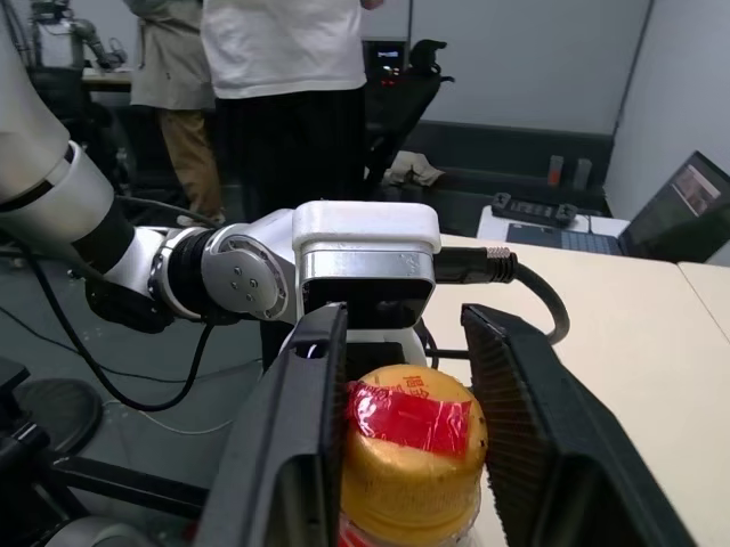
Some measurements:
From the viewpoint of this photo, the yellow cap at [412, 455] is 7.8 cm away.
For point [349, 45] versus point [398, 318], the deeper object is point [349, 45].
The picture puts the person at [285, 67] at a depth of 88.0 cm.
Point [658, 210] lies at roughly 91.2 cm from the camera.
